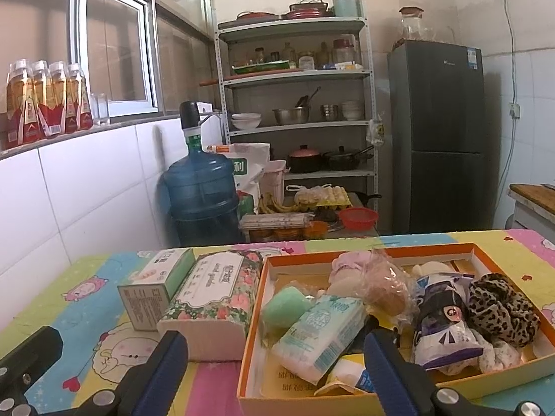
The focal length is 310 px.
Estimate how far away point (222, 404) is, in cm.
23.7
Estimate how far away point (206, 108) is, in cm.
160.4
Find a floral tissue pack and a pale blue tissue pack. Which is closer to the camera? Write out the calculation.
Floral tissue pack: pixel (216, 303), depth: about 27.4 cm
Pale blue tissue pack: pixel (321, 336), depth: about 23.7 cm
Depths: 23.7 < 27.4
Closer: pale blue tissue pack
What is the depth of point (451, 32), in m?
1.705
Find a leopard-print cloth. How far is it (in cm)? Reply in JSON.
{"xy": [503, 308], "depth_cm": 22.5}
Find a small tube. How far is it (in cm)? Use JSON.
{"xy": [349, 376], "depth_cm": 21.7}
